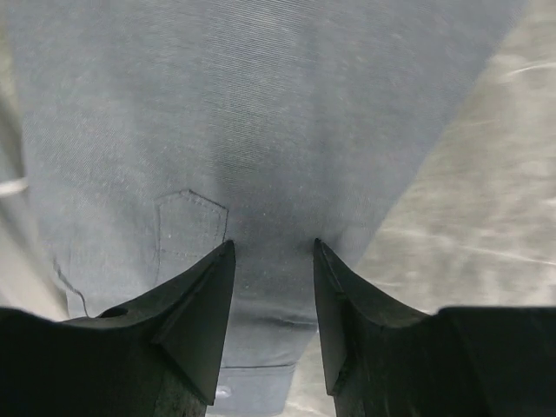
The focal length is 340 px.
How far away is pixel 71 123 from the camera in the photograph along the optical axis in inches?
4.82

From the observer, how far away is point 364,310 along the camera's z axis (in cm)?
7.4

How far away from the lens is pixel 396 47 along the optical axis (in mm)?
110

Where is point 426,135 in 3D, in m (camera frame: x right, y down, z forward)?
(0.052, -0.026, 0.125)

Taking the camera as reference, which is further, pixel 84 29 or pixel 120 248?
pixel 120 248

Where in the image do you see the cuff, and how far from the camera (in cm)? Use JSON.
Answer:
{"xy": [261, 365], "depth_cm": 19.0}

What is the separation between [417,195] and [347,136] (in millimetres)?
39

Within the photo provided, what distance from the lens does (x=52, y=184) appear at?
5.28 inches

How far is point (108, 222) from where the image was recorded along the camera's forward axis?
0.144 m

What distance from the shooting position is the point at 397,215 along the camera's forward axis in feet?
0.469

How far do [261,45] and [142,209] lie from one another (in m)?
0.080

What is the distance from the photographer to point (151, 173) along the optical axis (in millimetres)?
133

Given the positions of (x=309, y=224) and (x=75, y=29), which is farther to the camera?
(x=309, y=224)

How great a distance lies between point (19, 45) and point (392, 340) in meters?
0.138

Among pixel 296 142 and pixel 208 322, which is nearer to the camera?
pixel 208 322

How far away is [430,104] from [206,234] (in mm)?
102

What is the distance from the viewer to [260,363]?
0.621 ft

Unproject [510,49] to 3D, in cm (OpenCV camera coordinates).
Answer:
(7.4, -5.1, 11.1)
